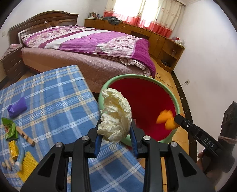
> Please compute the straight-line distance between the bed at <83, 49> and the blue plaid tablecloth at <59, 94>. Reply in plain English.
Roughly 0.59 m.
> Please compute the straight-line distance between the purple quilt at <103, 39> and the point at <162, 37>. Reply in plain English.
Roughly 2.05 m.
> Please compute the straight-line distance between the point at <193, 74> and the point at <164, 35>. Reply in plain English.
Roughly 2.02 m.
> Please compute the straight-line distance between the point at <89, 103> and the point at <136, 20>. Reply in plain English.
Roughly 3.23 m.
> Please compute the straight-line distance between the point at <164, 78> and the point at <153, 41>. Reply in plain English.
Roughly 1.40 m.
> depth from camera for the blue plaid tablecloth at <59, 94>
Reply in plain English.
It's 0.23 m away.
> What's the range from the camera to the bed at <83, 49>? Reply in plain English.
Depth: 0.65 m.
